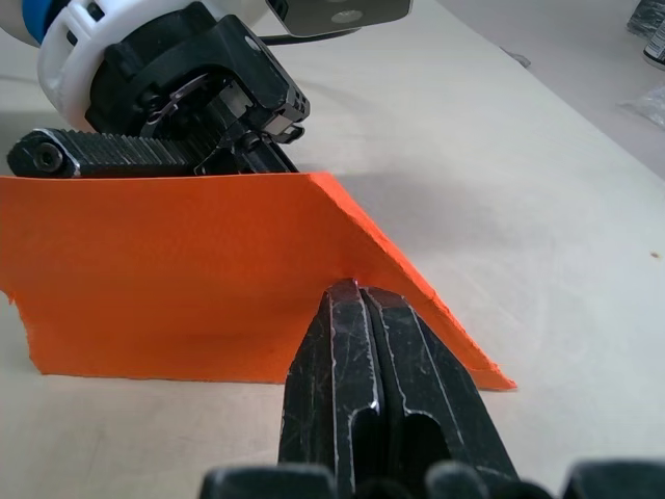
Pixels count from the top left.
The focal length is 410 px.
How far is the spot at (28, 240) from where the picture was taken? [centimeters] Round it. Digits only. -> 9
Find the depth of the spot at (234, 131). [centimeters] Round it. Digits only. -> 12
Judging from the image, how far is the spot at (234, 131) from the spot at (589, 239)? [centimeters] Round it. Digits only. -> 17
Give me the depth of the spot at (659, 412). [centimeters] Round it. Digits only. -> 13
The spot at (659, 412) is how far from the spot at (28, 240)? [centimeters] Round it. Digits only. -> 19
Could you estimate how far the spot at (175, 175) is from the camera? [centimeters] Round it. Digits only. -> 12
